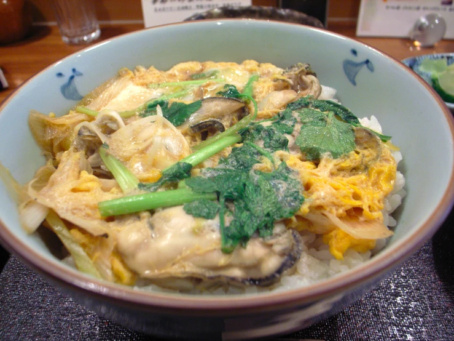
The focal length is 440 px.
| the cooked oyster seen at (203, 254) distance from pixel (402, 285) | 0.092 metres |
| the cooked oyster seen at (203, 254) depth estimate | 0.149 metres |
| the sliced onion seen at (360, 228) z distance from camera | 0.162 metres |
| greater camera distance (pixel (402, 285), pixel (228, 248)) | pixel (402, 285) |
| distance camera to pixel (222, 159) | 0.180 metres |
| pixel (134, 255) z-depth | 0.151 metres |
